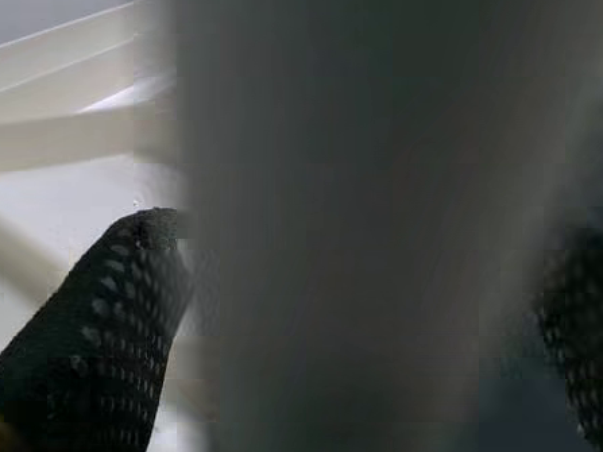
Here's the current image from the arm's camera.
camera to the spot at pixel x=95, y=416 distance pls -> The depth is 6.3 cm.
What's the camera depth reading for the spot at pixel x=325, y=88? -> 6.5 cm.
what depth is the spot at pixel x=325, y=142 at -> The depth is 6.8 cm.
